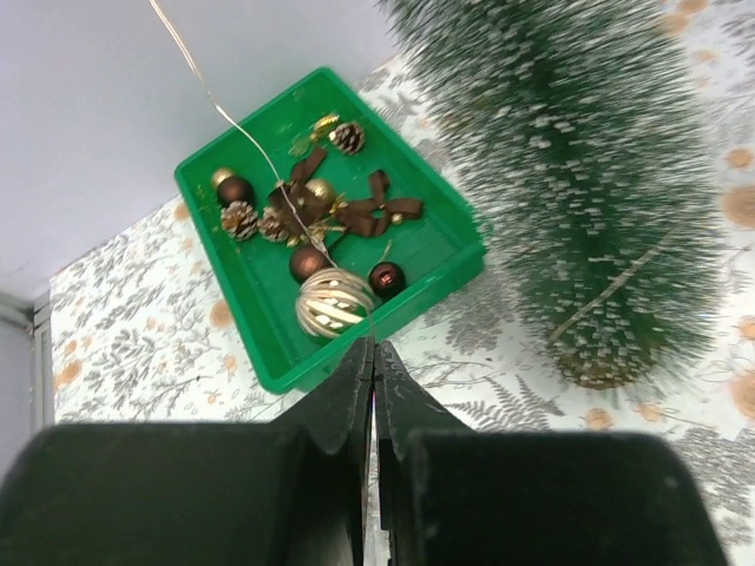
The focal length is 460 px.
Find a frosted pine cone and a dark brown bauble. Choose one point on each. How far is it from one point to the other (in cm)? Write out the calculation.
Frosted pine cone: at (240, 217), depth ≈ 54.6 cm
Dark brown bauble: at (308, 260), depth ≈ 47.5 cm
Difference in the image plane ≈ 10.8 cm
Depth difference = 54.6 − 47.5 = 7.1 cm
Straight-line distance = √(difference in the image plane² + depth difference²) = √(10.8² + 7.1²) = 12.9 cm
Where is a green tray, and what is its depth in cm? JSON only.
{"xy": [439, 250], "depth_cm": 47.8}
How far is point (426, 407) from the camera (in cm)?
8.8
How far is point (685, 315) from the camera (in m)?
0.235
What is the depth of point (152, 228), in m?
0.655
